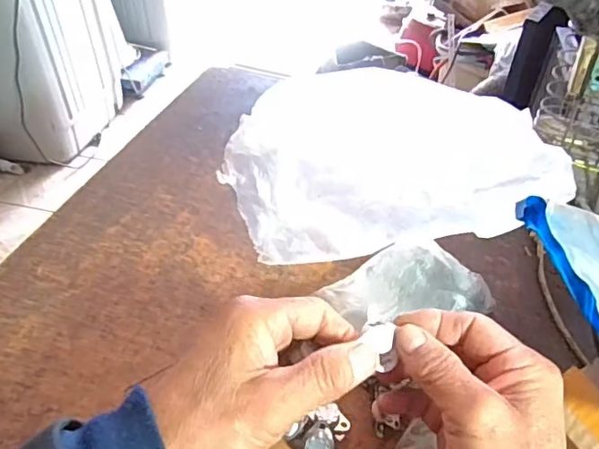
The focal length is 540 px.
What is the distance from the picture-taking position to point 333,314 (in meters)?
0.310

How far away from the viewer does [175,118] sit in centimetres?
62.1

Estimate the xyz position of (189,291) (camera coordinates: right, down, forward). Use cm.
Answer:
(-8.9, 5.4, 43.9)

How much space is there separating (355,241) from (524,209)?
14.0 centimetres

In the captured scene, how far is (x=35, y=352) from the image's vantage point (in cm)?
39.5

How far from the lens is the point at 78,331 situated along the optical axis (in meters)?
0.408

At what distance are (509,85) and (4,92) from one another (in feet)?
4.973

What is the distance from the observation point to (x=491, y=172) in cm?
46.9

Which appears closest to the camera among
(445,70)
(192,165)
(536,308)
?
(536,308)

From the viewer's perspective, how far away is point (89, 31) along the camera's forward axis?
78.37 inches

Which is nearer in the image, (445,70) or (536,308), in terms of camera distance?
(536,308)

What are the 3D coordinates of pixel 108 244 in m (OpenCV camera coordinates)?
(-0.164, 0.017, 0.473)

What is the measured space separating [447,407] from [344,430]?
0.109m

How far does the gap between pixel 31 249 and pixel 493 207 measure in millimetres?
399

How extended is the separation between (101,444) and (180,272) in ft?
0.689

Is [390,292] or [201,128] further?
[201,128]

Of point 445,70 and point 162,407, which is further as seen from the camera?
point 445,70

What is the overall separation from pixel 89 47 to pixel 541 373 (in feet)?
6.810

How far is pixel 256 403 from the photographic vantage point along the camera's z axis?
0.847 feet

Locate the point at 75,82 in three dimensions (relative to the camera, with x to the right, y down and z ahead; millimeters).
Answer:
(-791, -503, 1947)

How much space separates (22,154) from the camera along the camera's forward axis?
187.7cm

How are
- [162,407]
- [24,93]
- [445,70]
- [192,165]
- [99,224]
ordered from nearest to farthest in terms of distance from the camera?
[162,407] < [99,224] < [192,165] < [24,93] < [445,70]

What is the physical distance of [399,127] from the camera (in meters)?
0.501
